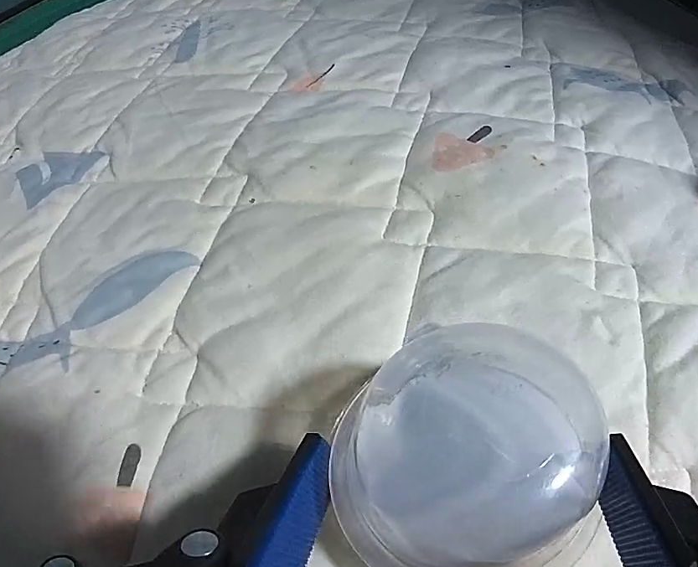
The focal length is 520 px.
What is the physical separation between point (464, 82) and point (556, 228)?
10.0 centimetres

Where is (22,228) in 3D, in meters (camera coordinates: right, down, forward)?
(-0.145, -0.025, 0.193)

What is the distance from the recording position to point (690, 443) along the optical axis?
126mm

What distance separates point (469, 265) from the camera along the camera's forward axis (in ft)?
0.556

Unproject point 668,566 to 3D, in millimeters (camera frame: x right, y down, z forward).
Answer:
(48, 45, 61)

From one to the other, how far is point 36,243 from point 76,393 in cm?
7.7

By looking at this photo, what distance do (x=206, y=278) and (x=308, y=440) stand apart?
7.7cm

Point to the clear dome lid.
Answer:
(468, 464)

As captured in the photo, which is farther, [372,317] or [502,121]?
[502,121]

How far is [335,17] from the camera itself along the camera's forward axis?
0.284m

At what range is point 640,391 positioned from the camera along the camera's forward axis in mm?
138

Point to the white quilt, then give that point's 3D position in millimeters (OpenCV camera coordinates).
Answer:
(312, 179), at (-15, -40, 197)

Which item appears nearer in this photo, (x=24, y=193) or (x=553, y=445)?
(x=553, y=445)

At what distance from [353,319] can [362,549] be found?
7.0cm

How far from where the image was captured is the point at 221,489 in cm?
13.0

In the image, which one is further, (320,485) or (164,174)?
(164,174)

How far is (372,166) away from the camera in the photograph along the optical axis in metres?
0.201

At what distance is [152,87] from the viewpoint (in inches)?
9.73

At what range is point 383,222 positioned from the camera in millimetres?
182
